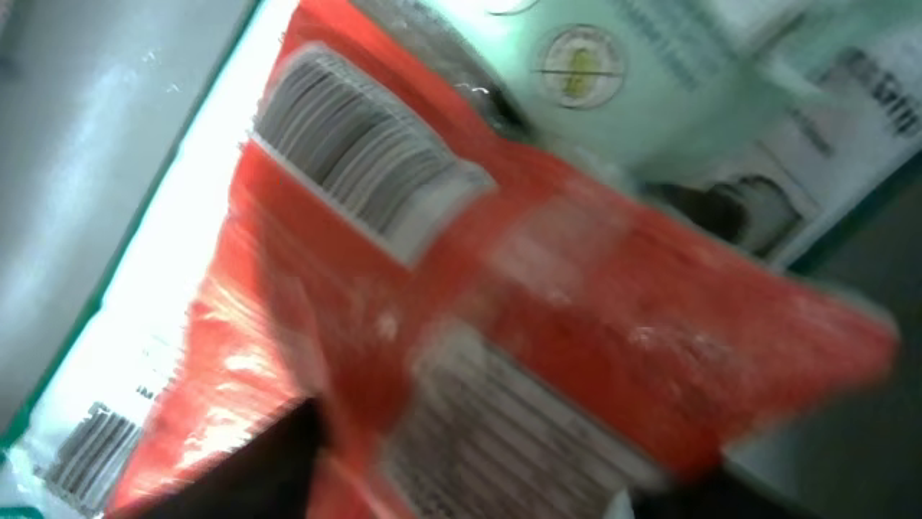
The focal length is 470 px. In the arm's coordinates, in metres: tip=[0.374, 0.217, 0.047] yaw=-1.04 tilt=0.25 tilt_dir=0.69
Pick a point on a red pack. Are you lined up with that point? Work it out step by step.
Red pack: at (539, 345)
Going straight down, the gripper lands at: (459, 425)
Error right in the picture ≈ 0.013 m
Error up in the picture ≈ 0.025 m
Picture right, in the arm's axes = (cos(yaw), sin(yaw)) = (cos(-1.04), sin(-1.04)) = (0.506, -0.862)
Picture up, in the arm's axes = (-sin(yaw), cos(yaw)) = (0.862, 0.506)
Move = error right × picture right + error up × picture up = 0.013 × (0.506, -0.862) + 0.025 × (0.862, 0.506) = (0.028, 0.001) m
Target = tip + move = (0.374, 0.217) + (0.028, 0.001) = (0.402, 0.218) m
Distance to move = √(0.028² + 0.001²) = 0.028 m
Lined up (within 0.02 m)? 0.028 ≥ 0.02, so no
